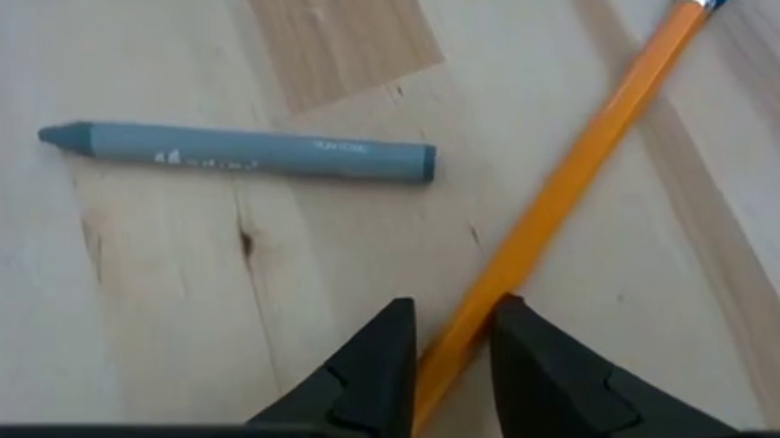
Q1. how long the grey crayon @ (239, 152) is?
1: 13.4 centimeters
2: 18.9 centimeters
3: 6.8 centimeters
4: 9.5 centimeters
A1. 3

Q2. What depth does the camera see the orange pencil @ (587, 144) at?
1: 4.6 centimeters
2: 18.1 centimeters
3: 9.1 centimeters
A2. 3

